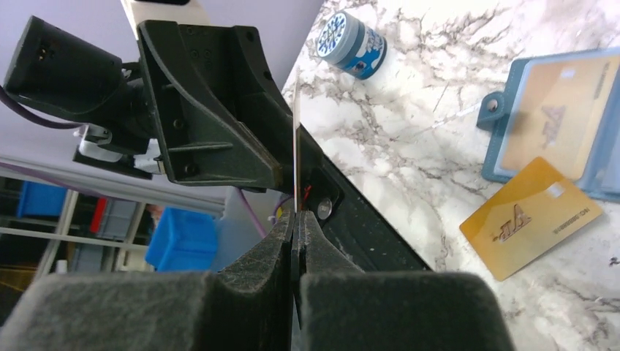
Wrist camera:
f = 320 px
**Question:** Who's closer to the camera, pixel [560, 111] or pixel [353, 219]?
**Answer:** pixel [560, 111]

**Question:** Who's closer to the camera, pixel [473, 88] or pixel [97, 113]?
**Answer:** pixel [97, 113]

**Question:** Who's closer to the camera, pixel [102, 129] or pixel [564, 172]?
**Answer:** pixel [564, 172]

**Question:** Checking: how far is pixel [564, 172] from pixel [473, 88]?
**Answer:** 118 mm

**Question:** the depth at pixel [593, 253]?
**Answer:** 199 mm

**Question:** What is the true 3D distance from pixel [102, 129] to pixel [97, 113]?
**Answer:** 60 mm

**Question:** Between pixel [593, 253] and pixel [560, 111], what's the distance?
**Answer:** 99 mm

